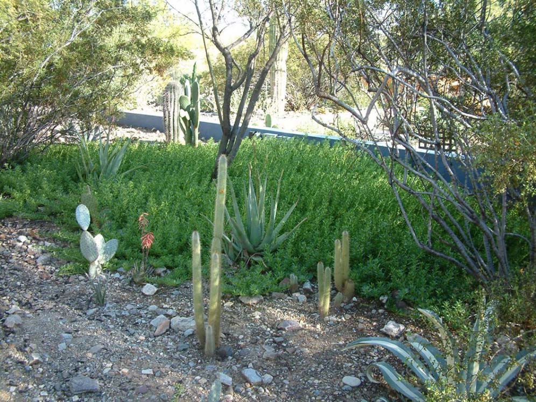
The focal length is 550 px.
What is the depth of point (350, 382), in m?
2.504
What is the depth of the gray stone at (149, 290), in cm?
334.4
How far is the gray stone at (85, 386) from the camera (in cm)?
236.7
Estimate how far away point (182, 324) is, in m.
2.951
